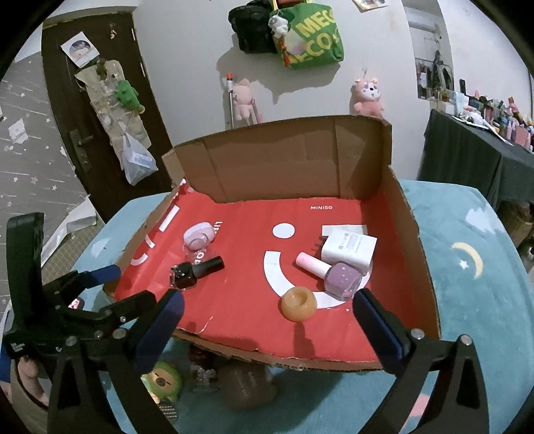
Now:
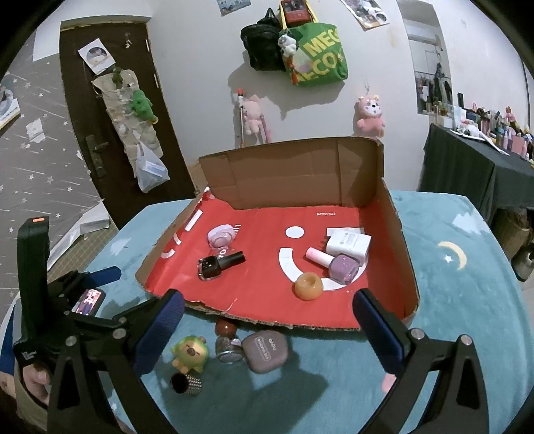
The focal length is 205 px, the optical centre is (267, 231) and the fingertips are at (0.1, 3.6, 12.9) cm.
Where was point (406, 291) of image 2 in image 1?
[421, 309]
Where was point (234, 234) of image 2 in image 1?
[212, 235]
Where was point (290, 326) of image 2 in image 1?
[272, 363]
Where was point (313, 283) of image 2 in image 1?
[304, 301]
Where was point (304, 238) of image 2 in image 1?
[294, 239]
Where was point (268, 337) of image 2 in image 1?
[246, 369]
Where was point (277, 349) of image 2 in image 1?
[257, 384]
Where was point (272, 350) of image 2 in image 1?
[251, 387]
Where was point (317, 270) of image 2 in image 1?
[310, 281]
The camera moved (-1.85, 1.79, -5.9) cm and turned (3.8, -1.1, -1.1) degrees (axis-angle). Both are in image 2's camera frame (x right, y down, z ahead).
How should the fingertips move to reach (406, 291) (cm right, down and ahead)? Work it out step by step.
Same point in image 1: (421, 309)
Lens distortion: too large to triangulate
Depth by eye ≈ 17.4 cm
Right of the camera ≈ 14.6 cm
Down from the camera ≈ 6.3 cm
Offset = (right, down, depth) − fingertips = (14.6, 6.3, 17.4) − (0.1, 3.6, 12.9) = (14.5, 2.7, 4.5) cm
Between the fingers? no
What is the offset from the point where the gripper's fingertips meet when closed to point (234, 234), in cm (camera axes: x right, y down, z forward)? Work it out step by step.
Same point in image 1: (212, 235)
Lens distortion: small
Corrected for the turn = (212, 235) rotated by (-3.8, 1.1, 1.1) degrees = (216, 248)
Parallax in x = 216 − 234 = -18 px
Pixels from centre = 216 − 267 = -51 px
Depth = (focal length × move right − pixels from centre × move ahead) ÷ parallax = (205 × (-1.85) − (-51) × (-5.9)) ÷ (-18) = (-379.25 − 300.9) ÷ (-18) = -680.15 ÷ (-18) = 37.8 cm
Right of the camera ≈ -6.3 cm
Down from the camera ≈ 0.6 cm
Offset = (right, down, depth) − fingertips = (-6.3, 0.6, 37.8) − (0.1, 3.6, 12.9) = (-6.4, -3.0, 24.9) cm
Between the fingers? no
